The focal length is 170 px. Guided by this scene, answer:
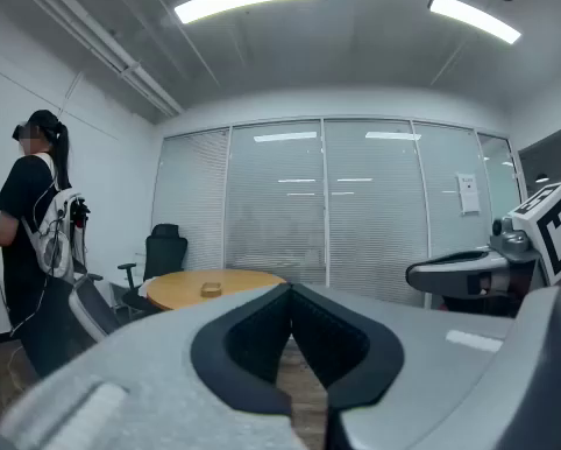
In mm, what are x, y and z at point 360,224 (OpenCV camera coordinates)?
(818, 8, 1709)

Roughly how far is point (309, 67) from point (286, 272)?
2.674 m

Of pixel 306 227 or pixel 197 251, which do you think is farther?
pixel 197 251

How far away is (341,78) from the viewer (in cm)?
175.5

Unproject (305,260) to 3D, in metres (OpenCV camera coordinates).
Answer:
(0.254, 0.369, 1.799)

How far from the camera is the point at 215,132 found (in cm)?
201.7

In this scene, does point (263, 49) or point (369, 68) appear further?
point (263, 49)

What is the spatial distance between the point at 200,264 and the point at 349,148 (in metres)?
2.163

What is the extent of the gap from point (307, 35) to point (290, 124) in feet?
4.761

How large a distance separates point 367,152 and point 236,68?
7.485 feet

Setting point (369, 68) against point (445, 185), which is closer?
point (445, 185)

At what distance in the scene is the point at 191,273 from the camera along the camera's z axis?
4.963ft

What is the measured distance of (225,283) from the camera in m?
1.286

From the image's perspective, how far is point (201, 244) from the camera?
1993 mm

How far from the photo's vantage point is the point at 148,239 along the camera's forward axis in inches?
74.41

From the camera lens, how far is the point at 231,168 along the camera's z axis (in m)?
1.961

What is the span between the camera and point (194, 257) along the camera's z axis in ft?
6.581

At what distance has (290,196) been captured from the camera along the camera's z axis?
6.034 ft

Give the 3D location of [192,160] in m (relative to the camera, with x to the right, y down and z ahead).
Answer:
(-1.152, -0.808, 2.055)

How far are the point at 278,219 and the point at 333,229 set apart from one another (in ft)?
1.892

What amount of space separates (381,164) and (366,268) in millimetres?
1135
